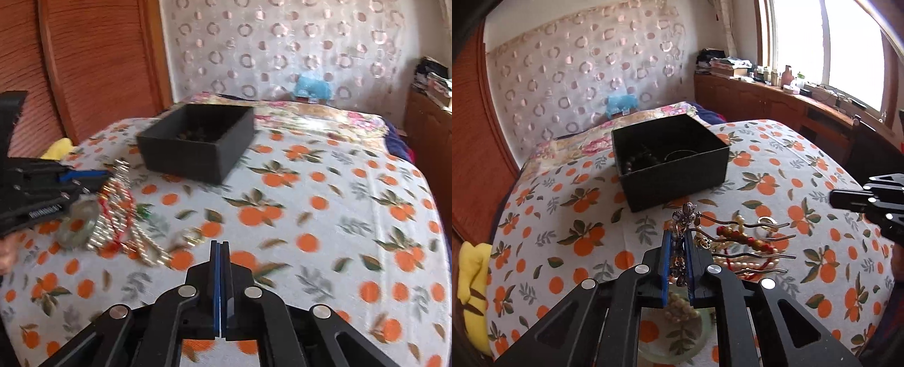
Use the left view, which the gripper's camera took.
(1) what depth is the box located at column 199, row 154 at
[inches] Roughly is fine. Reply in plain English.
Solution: The box located at column 199, row 154 has a depth from the camera of 10 in.
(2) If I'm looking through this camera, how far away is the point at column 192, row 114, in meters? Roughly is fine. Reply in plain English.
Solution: The point at column 192, row 114 sits 0.36 m from the camera.
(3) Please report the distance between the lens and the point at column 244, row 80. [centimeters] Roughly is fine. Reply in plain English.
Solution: In camera coordinates, the point at column 244, row 80 has a depth of 200 cm.
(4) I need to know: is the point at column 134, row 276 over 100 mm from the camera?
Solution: Yep
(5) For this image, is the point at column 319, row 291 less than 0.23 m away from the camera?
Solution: Yep
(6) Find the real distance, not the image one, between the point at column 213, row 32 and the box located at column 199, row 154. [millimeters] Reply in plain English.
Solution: A straight line from the point at column 213, row 32 to the box located at column 199, row 154 would be 2120 mm long.
